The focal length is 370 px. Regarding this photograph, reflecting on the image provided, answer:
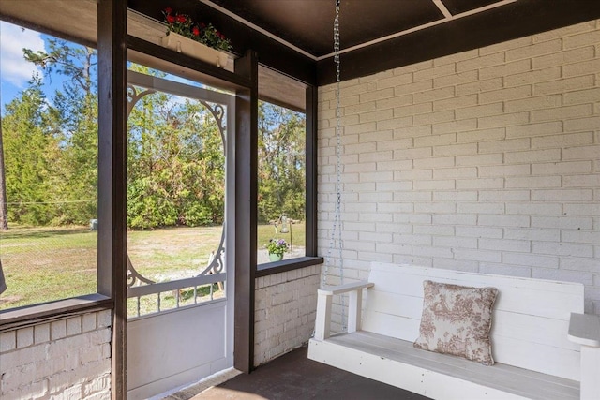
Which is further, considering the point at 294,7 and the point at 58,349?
the point at 294,7

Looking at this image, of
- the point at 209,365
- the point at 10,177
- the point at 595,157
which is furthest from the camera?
the point at 209,365

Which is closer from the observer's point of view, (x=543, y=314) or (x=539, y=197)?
(x=543, y=314)

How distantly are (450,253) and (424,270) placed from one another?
513 mm

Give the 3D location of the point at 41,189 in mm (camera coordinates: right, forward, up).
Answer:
(-1341, 1917, 54)

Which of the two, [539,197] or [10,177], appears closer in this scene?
[10,177]

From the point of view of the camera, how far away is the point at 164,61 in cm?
230

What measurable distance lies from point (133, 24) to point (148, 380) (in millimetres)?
2280

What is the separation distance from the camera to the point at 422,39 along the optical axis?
298 cm

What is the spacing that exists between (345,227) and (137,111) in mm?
1992

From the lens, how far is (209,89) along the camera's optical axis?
276 cm

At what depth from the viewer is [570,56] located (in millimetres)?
2391

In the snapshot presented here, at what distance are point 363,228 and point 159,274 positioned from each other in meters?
1.74

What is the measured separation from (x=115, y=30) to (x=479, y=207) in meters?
2.62

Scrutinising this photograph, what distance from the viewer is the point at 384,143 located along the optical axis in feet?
10.5

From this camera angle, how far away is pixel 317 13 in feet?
8.88

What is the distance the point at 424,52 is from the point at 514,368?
7.62ft

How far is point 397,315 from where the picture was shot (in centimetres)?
245

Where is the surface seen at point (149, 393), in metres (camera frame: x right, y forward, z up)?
(-0.98, 2.40, -1.26)

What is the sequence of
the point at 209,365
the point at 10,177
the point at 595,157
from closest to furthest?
the point at 10,177 < the point at 595,157 < the point at 209,365

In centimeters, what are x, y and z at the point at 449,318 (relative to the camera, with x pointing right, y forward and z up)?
(87, 214, -69)

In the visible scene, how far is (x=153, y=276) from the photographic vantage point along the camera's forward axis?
8.11ft

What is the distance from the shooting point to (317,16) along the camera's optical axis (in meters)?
2.75
